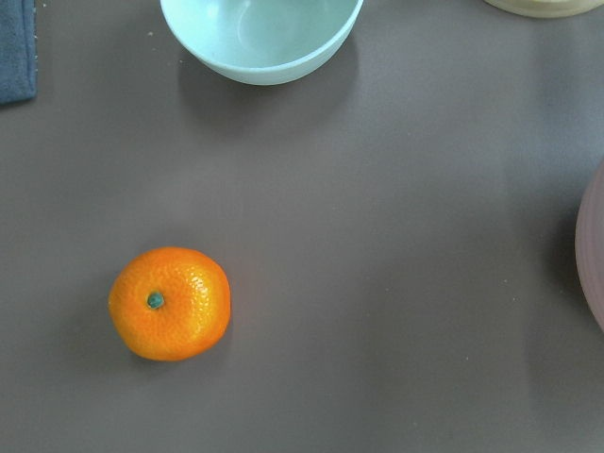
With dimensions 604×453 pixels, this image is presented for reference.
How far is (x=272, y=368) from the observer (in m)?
0.291

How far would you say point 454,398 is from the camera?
10.97 inches

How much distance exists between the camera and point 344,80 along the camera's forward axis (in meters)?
0.320

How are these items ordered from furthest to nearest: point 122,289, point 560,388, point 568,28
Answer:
point 568,28 → point 560,388 → point 122,289

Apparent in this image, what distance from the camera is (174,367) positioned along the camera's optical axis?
0.972ft

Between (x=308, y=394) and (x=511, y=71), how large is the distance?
265 mm

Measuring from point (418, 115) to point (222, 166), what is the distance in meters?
0.145

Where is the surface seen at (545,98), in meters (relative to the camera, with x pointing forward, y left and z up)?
(0.304, -0.170, 0.088)

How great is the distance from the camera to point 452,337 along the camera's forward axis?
0.285 meters

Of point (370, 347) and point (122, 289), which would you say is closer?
point (122, 289)

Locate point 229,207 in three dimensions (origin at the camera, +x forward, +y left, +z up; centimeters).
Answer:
(31.2, 5.2, 1.3)

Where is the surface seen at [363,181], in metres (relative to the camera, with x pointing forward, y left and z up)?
(0.307, -0.043, 0.031)

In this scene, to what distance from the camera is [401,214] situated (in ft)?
0.986

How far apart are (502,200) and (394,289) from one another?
9.5 centimetres

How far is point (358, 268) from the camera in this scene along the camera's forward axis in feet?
0.975

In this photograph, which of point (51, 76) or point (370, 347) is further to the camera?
point (51, 76)

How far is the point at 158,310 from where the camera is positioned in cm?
25.0

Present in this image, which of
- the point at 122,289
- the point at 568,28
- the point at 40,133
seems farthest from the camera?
the point at 40,133

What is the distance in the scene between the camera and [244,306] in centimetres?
29.9

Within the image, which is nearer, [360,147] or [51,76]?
[360,147]

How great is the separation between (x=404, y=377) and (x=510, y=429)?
0.233 ft

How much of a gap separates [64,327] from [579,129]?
0.384m

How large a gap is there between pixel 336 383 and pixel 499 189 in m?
0.171
